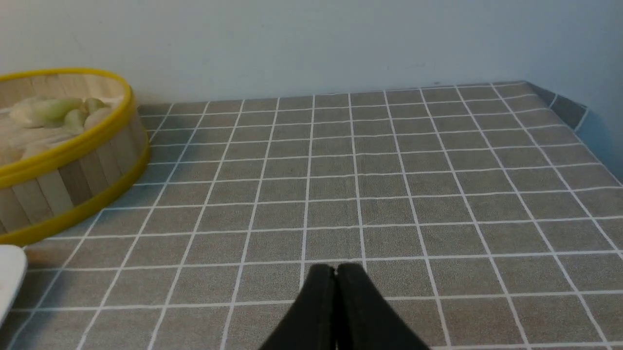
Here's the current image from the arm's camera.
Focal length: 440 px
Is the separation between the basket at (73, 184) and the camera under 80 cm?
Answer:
Yes
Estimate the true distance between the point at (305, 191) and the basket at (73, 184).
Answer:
About 20.2 cm
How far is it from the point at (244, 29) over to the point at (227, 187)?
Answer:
About 23.2 cm
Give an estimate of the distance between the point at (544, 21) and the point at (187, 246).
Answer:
About 49.5 cm
